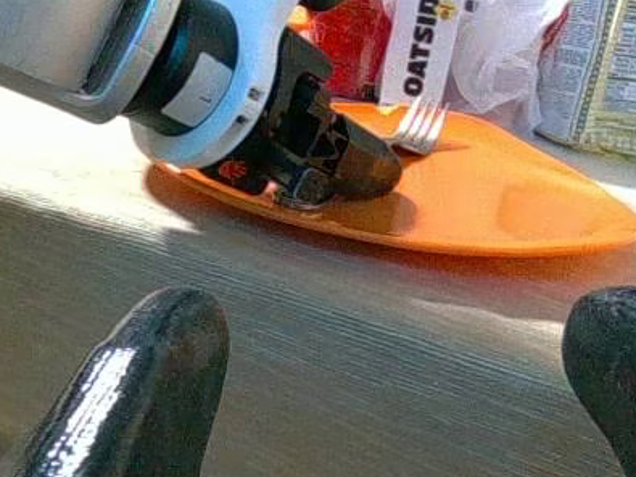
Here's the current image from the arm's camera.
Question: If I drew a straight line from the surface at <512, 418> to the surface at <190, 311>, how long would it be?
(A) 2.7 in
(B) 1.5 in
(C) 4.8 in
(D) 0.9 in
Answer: C

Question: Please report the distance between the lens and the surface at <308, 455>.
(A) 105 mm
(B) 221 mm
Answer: B

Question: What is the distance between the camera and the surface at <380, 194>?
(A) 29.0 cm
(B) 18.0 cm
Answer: A

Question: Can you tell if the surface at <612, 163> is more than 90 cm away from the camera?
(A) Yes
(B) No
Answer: B

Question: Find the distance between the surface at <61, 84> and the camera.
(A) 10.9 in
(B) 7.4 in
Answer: B

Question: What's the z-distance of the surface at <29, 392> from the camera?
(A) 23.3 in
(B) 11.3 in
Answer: B

